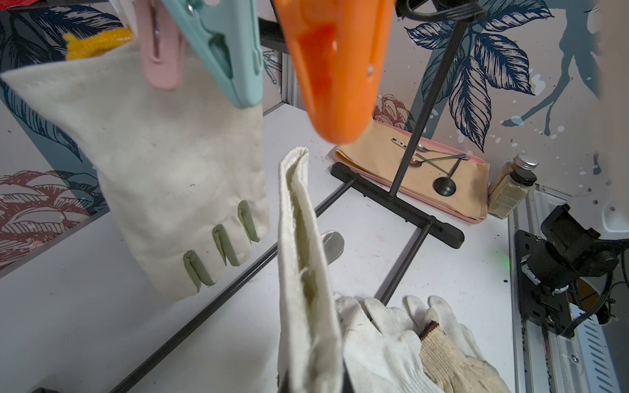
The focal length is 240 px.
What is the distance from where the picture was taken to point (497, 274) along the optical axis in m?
0.457

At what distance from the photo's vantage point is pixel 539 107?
0.575m

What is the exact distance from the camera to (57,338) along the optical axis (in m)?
0.319

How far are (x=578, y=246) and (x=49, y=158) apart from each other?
85.5 centimetres

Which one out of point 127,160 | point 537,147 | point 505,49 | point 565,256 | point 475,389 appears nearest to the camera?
point 127,160

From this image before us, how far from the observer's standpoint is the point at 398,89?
711 millimetres

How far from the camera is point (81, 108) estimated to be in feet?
0.374

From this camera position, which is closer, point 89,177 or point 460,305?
point 460,305

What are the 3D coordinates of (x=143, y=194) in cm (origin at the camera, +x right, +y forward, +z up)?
(-11.4, 16.0, 0.1)

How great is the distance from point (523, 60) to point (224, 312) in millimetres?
775

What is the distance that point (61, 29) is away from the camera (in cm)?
36.4

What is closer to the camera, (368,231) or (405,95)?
(368,231)

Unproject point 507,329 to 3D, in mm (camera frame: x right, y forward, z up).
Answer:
(305, 390, -196)

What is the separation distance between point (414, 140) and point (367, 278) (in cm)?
24.5

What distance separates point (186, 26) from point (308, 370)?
101 millimetres

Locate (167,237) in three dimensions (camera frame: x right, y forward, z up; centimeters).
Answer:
(-11.6, 19.1, -3.0)

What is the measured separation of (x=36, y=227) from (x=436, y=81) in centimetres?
70.4

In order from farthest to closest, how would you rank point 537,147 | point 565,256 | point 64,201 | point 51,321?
1. point 537,147
2. point 64,201
3. point 565,256
4. point 51,321

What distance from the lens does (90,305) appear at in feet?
1.145

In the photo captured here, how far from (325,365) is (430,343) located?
0.323 metres

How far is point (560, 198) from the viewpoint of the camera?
63.6 cm

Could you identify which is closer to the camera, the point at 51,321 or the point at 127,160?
the point at 127,160

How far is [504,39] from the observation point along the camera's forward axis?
54.3 cm
